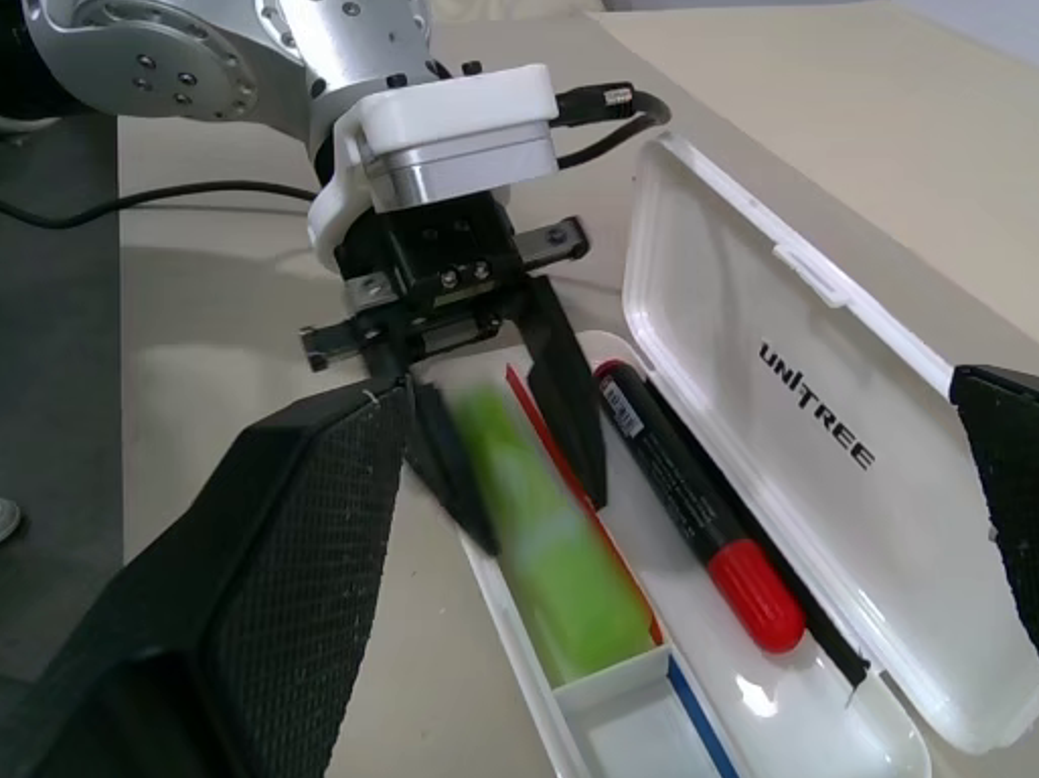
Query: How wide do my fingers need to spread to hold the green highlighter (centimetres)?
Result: 3.1 cm
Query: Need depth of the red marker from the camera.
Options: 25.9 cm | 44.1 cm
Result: 25.9 cm
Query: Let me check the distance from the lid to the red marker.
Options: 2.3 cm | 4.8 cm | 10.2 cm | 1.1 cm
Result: 4.8 cm
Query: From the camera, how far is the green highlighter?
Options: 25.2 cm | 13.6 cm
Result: 25.2 cm
